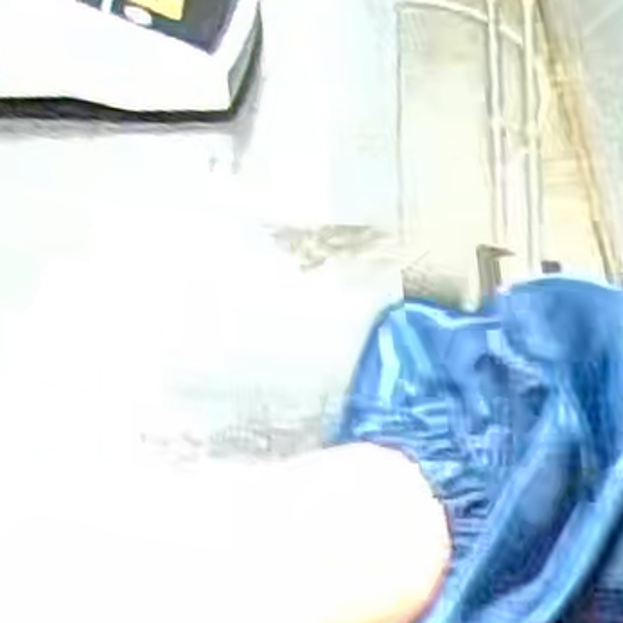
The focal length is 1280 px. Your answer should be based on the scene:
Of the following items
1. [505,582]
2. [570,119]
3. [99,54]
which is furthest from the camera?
[570,119]

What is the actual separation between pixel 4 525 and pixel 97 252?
159 millimetres

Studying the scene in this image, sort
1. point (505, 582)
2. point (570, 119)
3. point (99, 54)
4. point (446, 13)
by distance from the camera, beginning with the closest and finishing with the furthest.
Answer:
1. point (505, 582)
2. point (99, 54)
3. point (570, 119)
4. point (446, 13)

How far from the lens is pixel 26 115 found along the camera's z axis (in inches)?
26.31

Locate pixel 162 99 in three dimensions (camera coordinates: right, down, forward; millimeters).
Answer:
(-76, -108, 657)

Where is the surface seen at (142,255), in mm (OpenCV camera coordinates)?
(-91, -30, 689)

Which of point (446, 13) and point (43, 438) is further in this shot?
point (446, 13)

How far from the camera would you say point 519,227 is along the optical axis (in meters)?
1.794

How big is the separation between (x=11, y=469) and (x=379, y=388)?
0.393 metres

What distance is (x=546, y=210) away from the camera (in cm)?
171.9

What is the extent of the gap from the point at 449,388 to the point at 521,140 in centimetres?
147.3

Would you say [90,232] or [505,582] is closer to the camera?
[505,582]

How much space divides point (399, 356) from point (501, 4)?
5.685ft

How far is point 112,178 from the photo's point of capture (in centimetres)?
67.5

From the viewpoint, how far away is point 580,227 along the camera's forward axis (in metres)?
1.720

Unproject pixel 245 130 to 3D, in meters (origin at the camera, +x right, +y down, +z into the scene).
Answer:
(-0.035, -0.095, 0.672)

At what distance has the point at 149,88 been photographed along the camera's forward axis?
0.654m

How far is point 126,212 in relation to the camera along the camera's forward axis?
0.680 m

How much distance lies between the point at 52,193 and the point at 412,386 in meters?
0.380

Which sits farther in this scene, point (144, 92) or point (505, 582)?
point (144, 92)

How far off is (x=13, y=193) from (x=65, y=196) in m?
0.027

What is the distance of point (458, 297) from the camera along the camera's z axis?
5.252ft

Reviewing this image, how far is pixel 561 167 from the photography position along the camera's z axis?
1.714 metres
